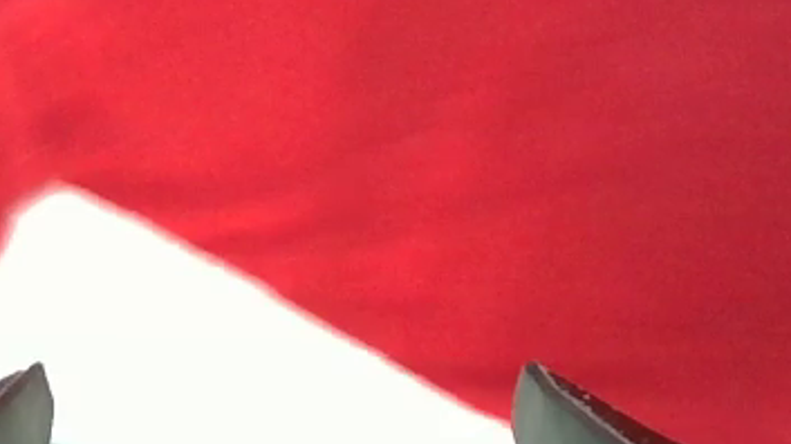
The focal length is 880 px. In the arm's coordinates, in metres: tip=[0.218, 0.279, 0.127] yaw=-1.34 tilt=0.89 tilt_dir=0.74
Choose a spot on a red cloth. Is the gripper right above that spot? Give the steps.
Red cloth: at (581, 52)
Spot straight below the gripper: (490, 299)
Error right in the picture ~ 0.024 m
Error up in the picture ~ 0.066 m
Picture right, in the arm's axes = (cos(yaw), sin(yaw)) = (cos(-1.34), sin(-1.34)) = (0.229, -0.973)
Picture up, in the arm's axes = (-sin(yaw), cos(yaw)) = (0.973, 0.229)
Move = error right * picture right + error up * picture up = 0.024 * (0.229, -0.973) + 0.066 * (0.973, 0.229) = (0.070, -0.008) m
Goal = tip + move = (0.218, 0.279) + (0.070, -0.008) = (0.288, 0.271) m
Length of the move = sqrt(0.070**2 + (-0.008)**2) = 0.070 m
Lined up (within 0.02 m)? 0.070 >= 0.02, so no
